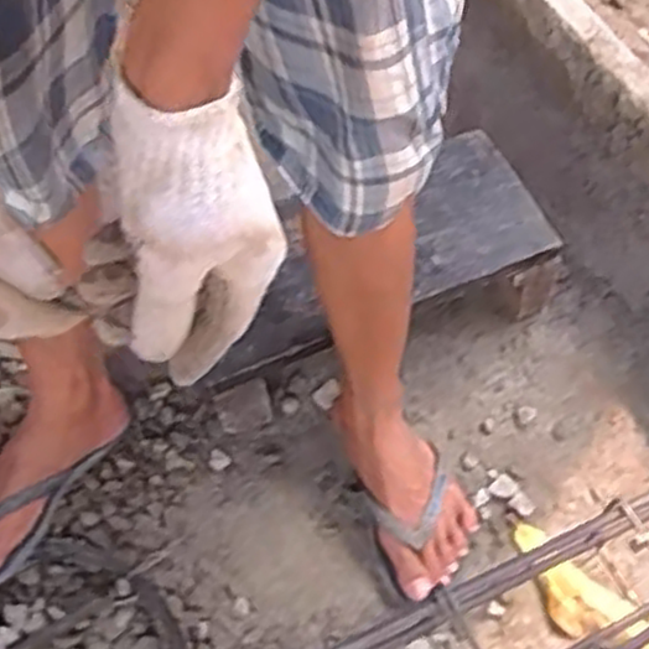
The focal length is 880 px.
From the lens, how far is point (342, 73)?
60.6 cm

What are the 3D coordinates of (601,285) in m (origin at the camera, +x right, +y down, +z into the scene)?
(0.343, -0.048, 1.056)

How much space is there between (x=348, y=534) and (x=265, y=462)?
124 millimetres

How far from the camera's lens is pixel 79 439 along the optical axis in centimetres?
93.5

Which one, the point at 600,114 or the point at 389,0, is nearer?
the point at 389,0

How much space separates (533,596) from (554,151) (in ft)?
1.845

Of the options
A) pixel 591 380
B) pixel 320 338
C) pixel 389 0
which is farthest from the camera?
pixel 591 380

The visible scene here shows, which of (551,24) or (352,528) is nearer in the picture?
(352,528)

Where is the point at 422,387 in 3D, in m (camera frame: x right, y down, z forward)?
(0.122, 0.076, 1.060)

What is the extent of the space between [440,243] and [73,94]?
1.403 feet

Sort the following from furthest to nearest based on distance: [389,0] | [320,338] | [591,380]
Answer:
[591,380], [320,338], [389,0]

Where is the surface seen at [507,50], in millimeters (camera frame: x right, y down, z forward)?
(247, -368, 1158)

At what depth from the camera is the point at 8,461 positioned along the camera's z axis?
950 mm

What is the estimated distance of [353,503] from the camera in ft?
3.225

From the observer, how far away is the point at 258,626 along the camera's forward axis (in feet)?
2.994

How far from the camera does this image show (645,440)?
98.0 centimetres

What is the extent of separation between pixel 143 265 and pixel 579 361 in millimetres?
741

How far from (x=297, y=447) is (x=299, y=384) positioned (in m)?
0.079

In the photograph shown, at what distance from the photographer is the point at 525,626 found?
2.950ft

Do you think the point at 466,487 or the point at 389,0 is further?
the point at 466,487

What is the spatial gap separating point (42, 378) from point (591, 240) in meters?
0.657

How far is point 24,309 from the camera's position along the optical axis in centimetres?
43.5

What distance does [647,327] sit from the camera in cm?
102.0
